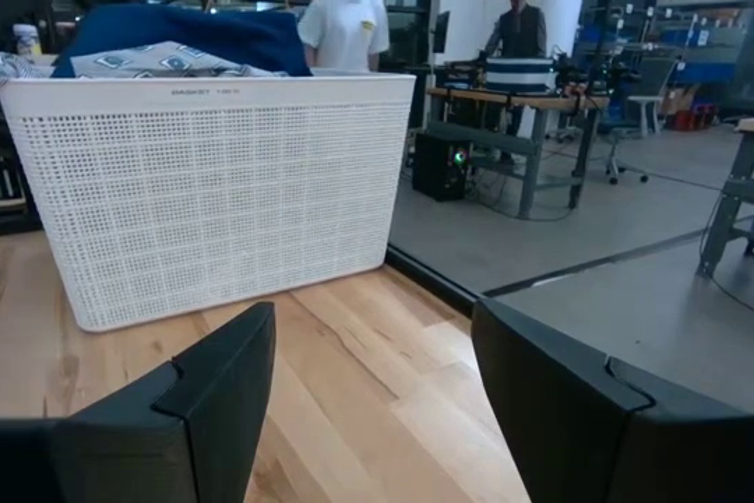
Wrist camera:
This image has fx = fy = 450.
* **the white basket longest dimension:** 13.0 in
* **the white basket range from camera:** 15.4 in
